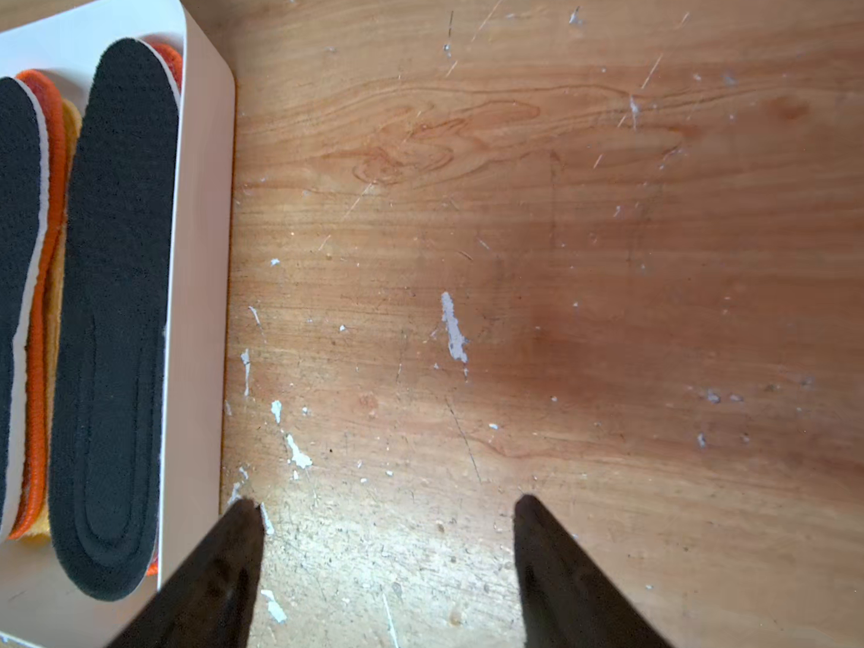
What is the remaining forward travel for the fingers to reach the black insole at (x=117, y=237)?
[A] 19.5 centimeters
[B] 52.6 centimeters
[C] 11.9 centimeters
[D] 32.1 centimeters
[C] 11.9 centimeters
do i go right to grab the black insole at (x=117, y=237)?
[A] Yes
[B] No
[B] No
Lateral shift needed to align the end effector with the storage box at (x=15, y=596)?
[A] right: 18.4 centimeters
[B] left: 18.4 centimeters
[B] left: 18.4 centimeters
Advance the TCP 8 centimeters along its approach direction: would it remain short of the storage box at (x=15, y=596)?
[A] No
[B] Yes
[A] No
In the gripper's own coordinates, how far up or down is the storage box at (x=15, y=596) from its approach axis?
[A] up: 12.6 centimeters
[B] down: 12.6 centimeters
[B] down: 12.6 centimeters
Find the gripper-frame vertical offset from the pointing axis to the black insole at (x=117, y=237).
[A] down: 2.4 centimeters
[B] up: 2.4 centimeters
[B] up: 2.4 centimeters
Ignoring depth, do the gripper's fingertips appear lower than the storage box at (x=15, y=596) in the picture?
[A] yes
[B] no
[B] no
